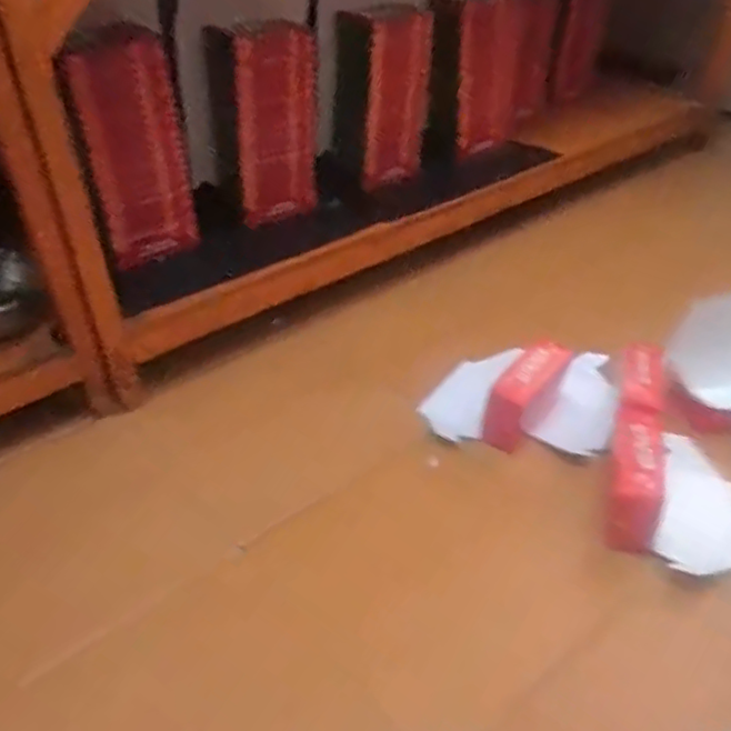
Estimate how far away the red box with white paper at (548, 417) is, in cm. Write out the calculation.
Opposite edges: (420, 403), (614, 424)
Physical span: about 31.8 cm
Span in the image = sqrt((614 - 420)^2 + (424 - 403)^2) = 195 px
Focal length: about 680 px
Distance from the camera = focal length * physical span / span in the image = 680 * 31.8 / 195 = 110.9 cm
